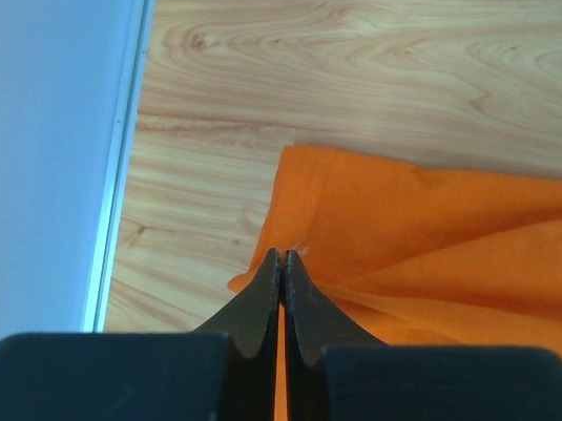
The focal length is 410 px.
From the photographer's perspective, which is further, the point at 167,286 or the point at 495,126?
the point at 167,286

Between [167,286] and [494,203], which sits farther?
[167,286]

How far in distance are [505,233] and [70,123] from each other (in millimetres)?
281

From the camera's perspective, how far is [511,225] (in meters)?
0.189

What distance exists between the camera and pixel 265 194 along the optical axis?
237 mm

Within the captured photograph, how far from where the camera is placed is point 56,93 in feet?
0.897

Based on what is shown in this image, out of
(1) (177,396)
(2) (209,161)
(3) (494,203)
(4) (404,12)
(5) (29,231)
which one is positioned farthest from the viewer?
(5) (29,231)

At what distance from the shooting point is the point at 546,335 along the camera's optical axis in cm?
18.0

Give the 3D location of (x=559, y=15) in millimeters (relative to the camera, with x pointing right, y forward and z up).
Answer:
(130, 188, 91)

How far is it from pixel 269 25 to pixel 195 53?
0.161ft

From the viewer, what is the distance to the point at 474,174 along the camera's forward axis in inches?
7.73

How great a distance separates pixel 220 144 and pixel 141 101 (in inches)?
2.53

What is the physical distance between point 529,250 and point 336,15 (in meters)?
0.154

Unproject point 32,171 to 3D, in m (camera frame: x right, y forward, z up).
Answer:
(-0.163, 0.268, 0.025)

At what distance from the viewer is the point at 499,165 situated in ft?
0.647

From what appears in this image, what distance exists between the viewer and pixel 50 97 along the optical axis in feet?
0.886

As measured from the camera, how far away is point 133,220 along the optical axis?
267mm

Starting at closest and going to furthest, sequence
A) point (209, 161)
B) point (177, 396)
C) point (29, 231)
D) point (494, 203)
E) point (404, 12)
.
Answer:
point (177, 396), point (494, 203), point (404, 12), point (209, 161), point (29, 231)

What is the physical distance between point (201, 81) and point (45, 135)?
11.4cm

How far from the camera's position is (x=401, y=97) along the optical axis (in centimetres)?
21.2

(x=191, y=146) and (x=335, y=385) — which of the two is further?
(x=191, y=146)

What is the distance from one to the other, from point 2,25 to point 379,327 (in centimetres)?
26.8

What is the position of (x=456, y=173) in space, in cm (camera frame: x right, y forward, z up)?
(8.6, 19.9, 1.8)
